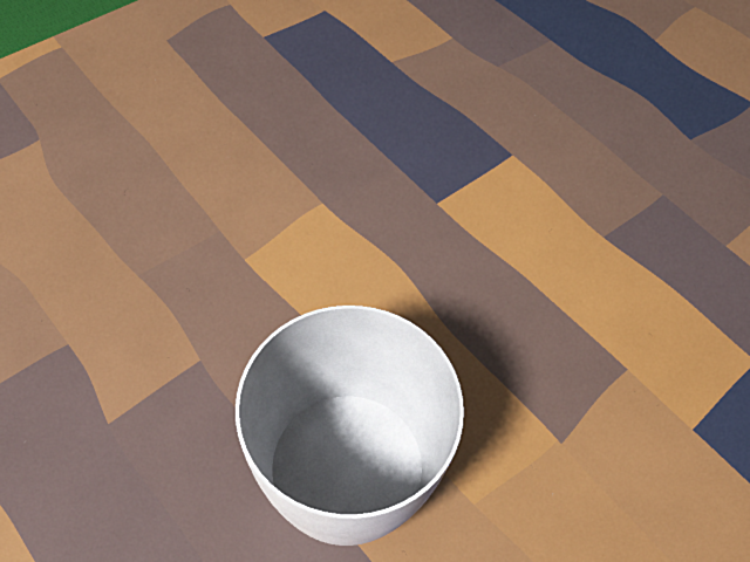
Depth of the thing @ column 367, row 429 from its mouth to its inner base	77 millimeters
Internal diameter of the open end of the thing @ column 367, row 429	90 millimeters
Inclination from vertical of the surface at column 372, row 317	1 deg
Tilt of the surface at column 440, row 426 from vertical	6 deg
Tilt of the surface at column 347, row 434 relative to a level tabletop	0 deg
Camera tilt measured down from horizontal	57 deg
